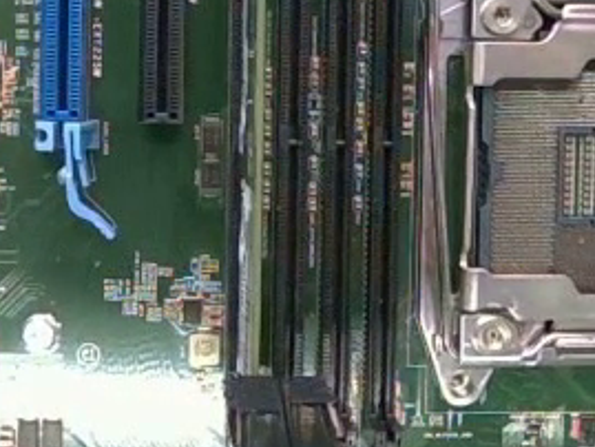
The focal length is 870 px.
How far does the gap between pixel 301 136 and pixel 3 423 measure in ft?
0.300

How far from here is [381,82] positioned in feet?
0.627

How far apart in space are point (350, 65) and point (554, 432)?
9.6 centimetres

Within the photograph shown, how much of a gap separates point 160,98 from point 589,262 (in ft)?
0.336

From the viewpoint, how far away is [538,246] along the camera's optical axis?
199 millimetres

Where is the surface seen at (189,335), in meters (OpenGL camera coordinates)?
(-0.024, -0.025, -0.196)

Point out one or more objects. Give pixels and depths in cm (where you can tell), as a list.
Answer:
- ram [246, 34]
- empty processor socket [591, 173]: 19.9 cm

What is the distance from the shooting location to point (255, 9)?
185mm

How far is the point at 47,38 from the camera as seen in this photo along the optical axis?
0.585 ft

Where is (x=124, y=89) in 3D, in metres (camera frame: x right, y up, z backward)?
(-0.038, 0.029, -0.187)

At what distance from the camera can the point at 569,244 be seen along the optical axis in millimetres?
200

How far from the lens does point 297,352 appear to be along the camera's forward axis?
196 mm

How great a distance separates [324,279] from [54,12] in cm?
8.2

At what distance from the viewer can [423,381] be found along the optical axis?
203 millimetres

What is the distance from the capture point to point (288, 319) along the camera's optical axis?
0.640 feet
